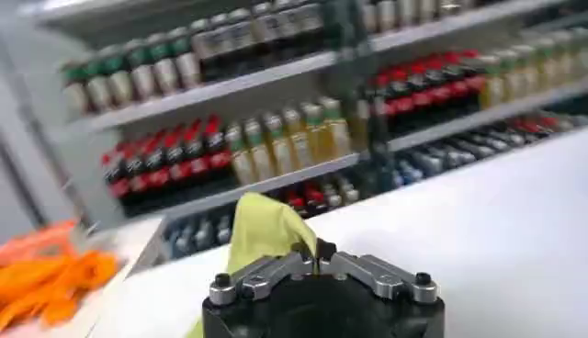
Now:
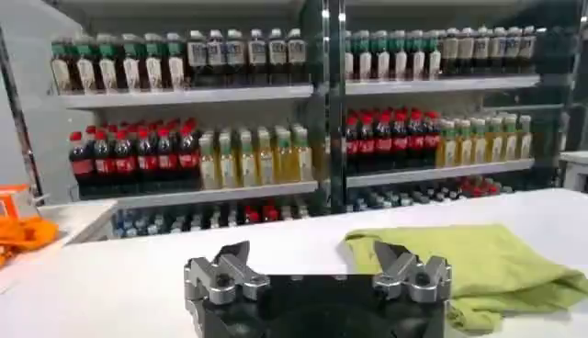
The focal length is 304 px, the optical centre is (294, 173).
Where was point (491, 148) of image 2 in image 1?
[542, 75]
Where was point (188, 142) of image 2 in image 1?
[216, 141]
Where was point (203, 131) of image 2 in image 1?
[229, 126]
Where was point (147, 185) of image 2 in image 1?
[186, 192]
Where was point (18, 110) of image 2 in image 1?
[50, 143]
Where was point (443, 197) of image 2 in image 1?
[493, 142]
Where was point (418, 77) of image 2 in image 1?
[444, 14]
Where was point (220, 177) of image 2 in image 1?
[256, 169]
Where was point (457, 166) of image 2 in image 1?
[506, 104]
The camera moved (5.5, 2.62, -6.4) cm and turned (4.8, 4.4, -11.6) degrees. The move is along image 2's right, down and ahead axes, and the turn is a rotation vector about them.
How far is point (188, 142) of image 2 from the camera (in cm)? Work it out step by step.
In image 1: (216, 141)
Lens distortion: small
Without the rotation = (216, 141) rotated by (-4.8, -4.4, 11.6) degrees = (197, 148)
Shift in x = 197 - 188 = 9 px, too small to triangulate
Depth by eye ≈ 110.2 cm
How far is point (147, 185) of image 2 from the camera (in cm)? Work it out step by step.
In image 1: (186, 192)
Lens distortion: small
Without the rotation = (186, 192) rotated by (-4.8, -4.4, 11.6) degrees = (154, 193)
Shift in y = 193 - 185 = 8 px, too small to triangulate
Depth by eye ≈ 111.0 cm
